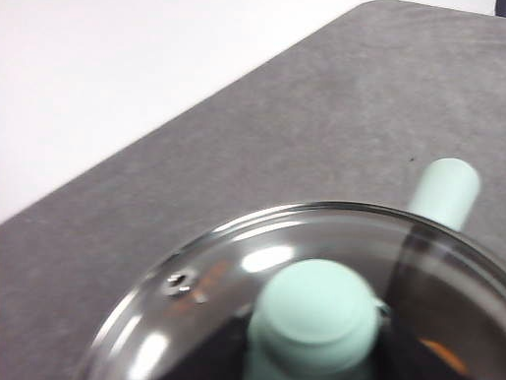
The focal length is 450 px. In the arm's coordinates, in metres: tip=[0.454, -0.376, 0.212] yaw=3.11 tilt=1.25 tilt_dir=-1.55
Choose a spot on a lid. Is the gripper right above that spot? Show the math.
Lid: at (456, 296)
Where the gripper would land: (315, 323)
Gap right in the image: about 0.050 m
Gap up in the image: about 0.043 m
Image right, in the arm's axes = (cos(yaw), sin(yaw)) = (cos(3.11), sin(3.11)) = (-1.000, 0.032)
Image up, in the arm's axes = (-sin(yaw), cos(yaw)) = (-0.032, -1.000)
Move = gap right * image right + gap up * image up = 0.050 * (-1.000, 0.032) + 0.043 * (-0.032, -1.000) = (-0.051, -0.041) m
Goal = tip + move = (0.454, -0.376) + (-0.051, -0.041) = (0.403, -0.417) m
Length of the move = sqrt((-0.051)^2 + (-0.041)^2) = 0.065 m
Lined up (within 0.02 m)? 0.065 >= 0.02, so no
